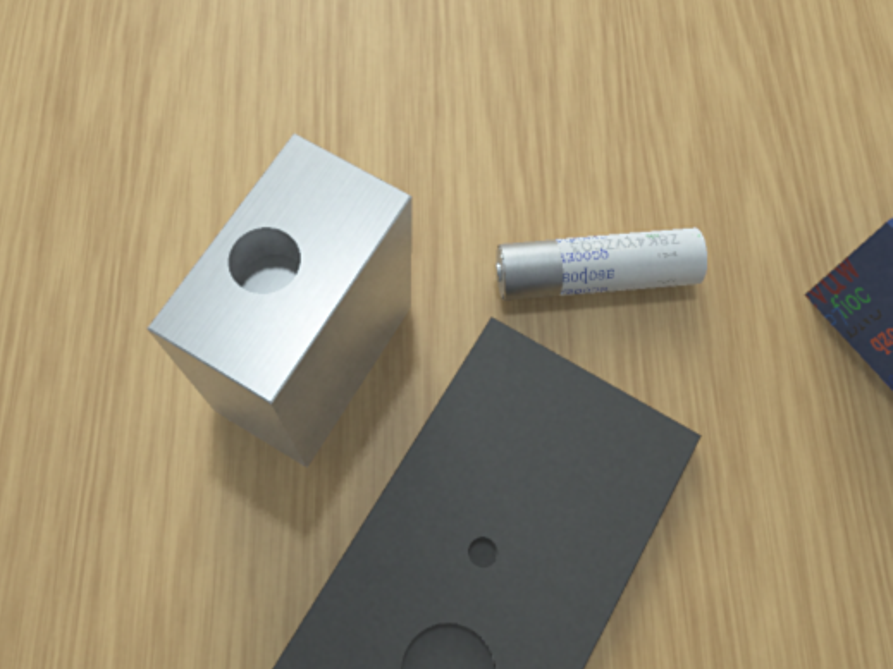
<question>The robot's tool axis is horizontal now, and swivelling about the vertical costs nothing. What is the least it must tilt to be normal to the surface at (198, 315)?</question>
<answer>Around 90°</answer>
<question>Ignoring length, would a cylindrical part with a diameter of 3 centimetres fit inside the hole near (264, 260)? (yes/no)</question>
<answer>No</answer>
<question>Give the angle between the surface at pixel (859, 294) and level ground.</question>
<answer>Around 90°</answer>
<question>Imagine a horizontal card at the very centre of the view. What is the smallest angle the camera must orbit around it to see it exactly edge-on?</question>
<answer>Around 71°</answer>
